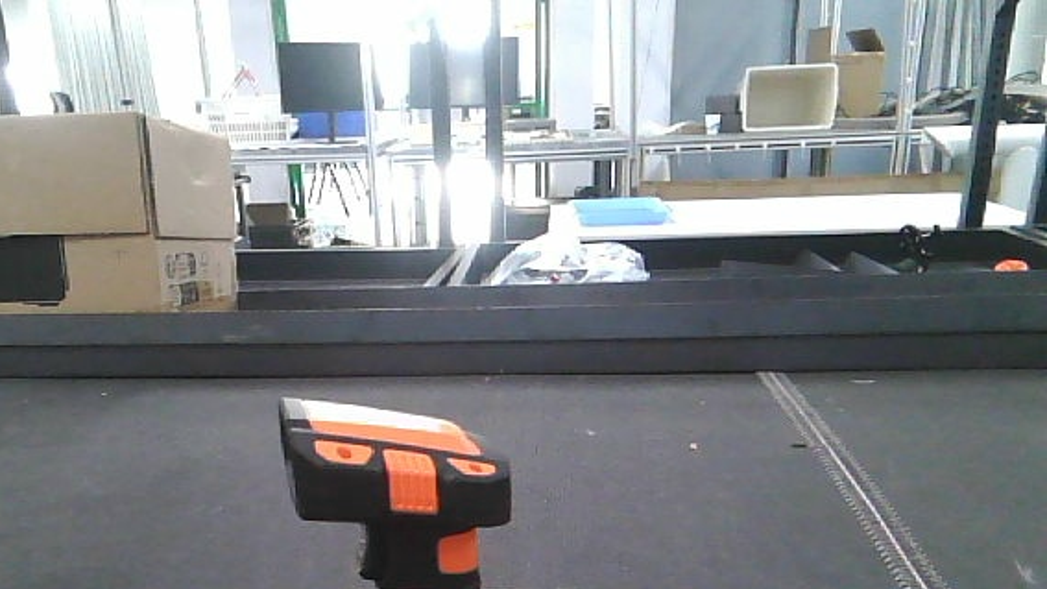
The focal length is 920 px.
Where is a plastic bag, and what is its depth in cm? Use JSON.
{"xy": [553, 257], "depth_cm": 175.3}
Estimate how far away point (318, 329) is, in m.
1.032
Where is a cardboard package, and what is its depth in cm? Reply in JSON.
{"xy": [69, 213], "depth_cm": 105.2}
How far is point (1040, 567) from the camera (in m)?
0.585
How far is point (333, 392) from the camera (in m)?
1.000
